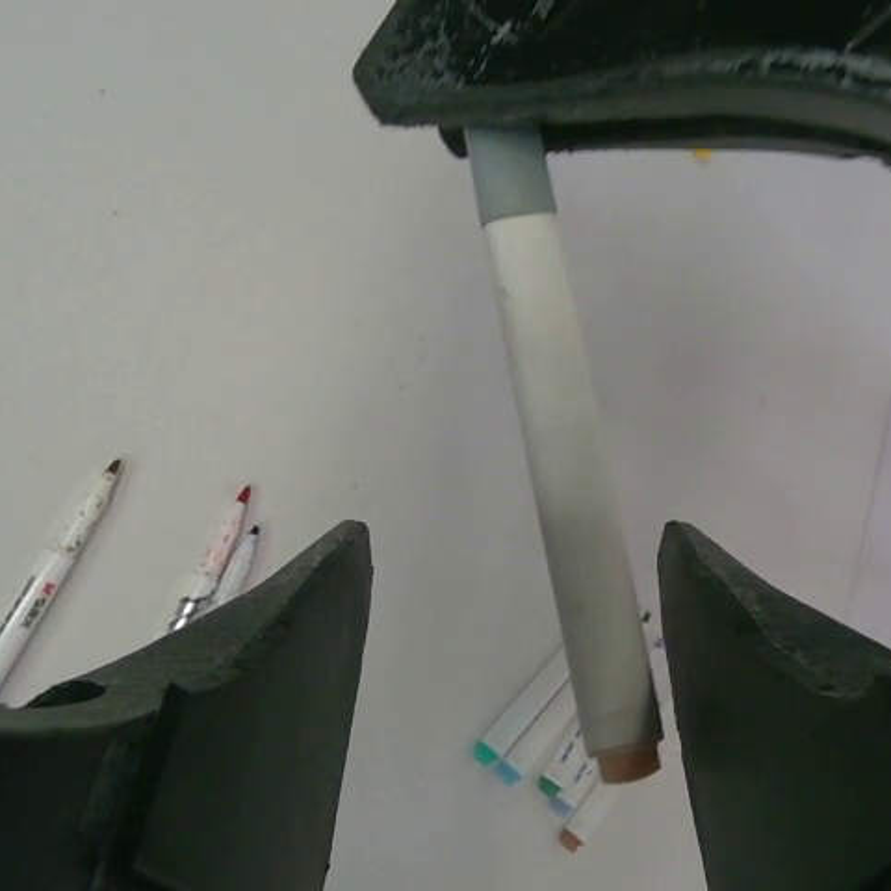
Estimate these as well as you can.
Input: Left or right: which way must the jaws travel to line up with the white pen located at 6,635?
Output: left
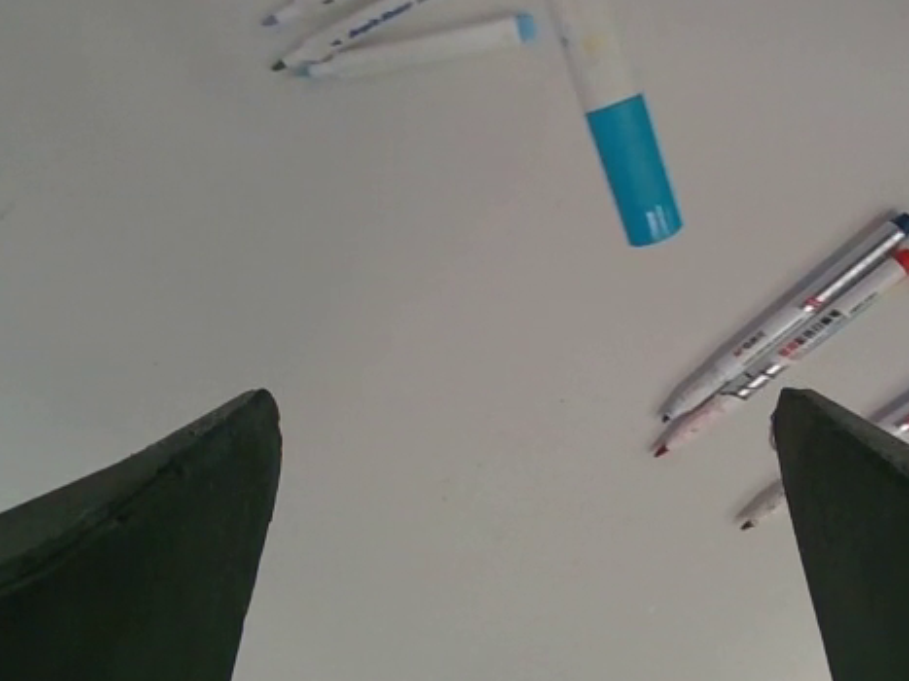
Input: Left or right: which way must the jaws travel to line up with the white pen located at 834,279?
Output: right
